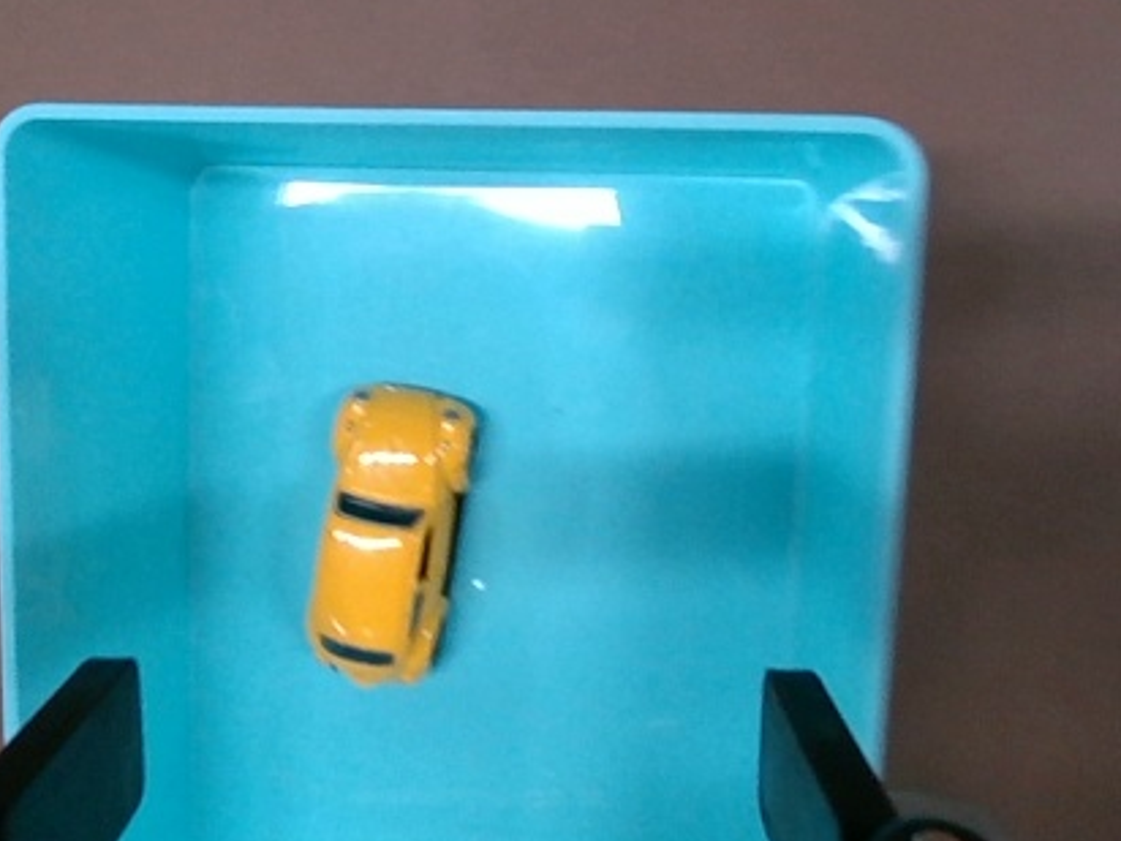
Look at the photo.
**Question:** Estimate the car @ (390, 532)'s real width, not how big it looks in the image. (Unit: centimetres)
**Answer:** Looks like 4.6 cm.

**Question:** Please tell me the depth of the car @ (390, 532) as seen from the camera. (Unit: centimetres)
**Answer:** Close to 34.6 cm.

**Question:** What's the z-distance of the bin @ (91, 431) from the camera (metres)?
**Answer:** Approximately 0.331 m.

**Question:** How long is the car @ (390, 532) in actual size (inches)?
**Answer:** Best guess, 4.1 in.

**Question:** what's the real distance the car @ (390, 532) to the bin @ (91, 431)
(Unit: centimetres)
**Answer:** Straight line: 10.0 cm.

